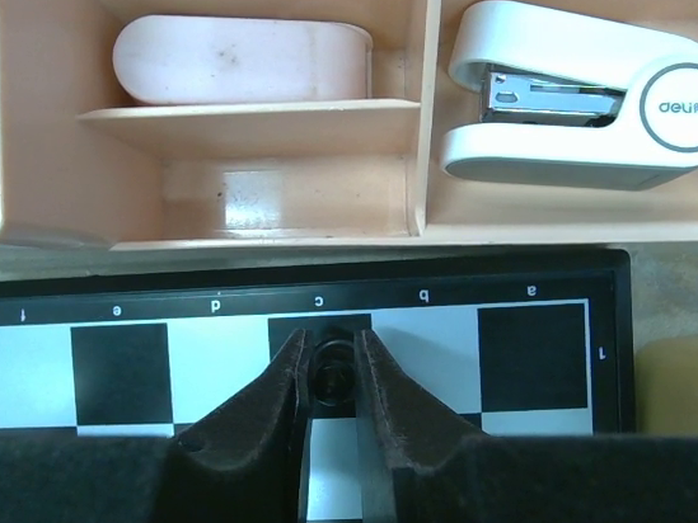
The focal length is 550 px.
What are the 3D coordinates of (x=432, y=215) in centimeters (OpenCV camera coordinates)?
(2.2, -1.2, 14.7)

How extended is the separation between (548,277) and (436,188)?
0.045m

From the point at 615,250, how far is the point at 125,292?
0.490 feet

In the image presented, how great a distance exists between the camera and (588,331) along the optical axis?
0.536 feet

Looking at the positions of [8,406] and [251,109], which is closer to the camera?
[251,109]

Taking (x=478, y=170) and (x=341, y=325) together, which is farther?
(x=341, y=325)

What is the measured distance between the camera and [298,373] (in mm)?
109

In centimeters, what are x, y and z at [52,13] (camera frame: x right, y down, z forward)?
(-6.1, -5.1, 11.4)

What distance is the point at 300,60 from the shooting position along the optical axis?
139mm

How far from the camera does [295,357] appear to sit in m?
0.117

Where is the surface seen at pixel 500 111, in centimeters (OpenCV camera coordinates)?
(3.6, -3.6, 13.5)

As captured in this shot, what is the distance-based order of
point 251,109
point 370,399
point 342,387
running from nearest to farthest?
point 370,399 → point 251,109 → point 342,387

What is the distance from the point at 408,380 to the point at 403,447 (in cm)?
3.4

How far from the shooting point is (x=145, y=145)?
150mm

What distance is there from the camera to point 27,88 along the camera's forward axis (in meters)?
0.106

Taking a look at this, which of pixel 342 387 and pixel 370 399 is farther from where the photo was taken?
pixel 342 387

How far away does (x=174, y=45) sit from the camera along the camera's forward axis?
134mm

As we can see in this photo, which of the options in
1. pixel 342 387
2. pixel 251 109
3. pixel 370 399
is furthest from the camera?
pixel 342 387

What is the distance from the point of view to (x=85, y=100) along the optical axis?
0.126 meters

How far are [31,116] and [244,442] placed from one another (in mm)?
79

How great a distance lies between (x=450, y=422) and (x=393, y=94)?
0.357 ft

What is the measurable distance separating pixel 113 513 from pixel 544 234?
0.127 metres

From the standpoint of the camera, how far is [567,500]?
3.1 cm
